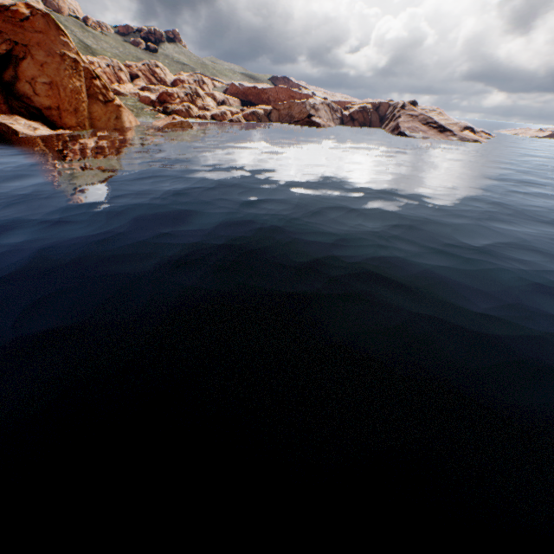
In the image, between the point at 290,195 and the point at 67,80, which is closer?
the point at 290,195

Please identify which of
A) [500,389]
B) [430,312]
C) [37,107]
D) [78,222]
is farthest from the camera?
[37,107]

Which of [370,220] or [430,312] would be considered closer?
[430,312]

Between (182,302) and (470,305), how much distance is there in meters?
15.1

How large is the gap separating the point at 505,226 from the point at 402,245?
13019mm

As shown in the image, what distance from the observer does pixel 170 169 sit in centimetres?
3509

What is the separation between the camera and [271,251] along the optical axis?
1852 cm

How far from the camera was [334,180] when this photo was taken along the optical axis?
3584 cm

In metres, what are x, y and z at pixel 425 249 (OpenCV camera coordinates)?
(10.92, -2.01, 20.38)

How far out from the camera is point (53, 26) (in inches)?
2008

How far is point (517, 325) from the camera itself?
13797 millimetres

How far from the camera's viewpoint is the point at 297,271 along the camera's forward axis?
16641mm

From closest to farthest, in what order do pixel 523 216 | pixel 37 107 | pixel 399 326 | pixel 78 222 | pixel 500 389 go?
pixel 500 389 < pixel 399 326 < pixel 78 222 < pixel 523 216 < pixel 37 107

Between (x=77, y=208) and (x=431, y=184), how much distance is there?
40684 mm

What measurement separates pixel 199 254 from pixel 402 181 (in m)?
32.3

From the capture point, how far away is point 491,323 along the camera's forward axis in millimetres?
13766

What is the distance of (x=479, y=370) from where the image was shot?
442 inches

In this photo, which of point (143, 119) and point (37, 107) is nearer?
point (37, 107)

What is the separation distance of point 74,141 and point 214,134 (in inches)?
1132

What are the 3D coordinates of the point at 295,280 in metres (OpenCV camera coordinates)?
(1.06, 0.22, 15.77)

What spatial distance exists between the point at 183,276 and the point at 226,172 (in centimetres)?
2426

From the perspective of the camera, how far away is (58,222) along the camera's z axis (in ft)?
65.7

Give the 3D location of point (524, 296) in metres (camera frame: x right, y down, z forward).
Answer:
(14.26, 1.12, 15.98)
